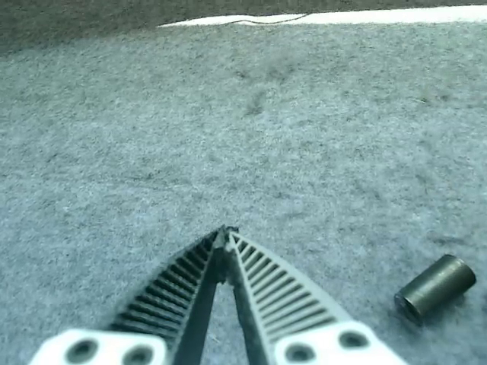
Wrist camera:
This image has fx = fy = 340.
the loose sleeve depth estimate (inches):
6.2
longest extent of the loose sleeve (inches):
1.4
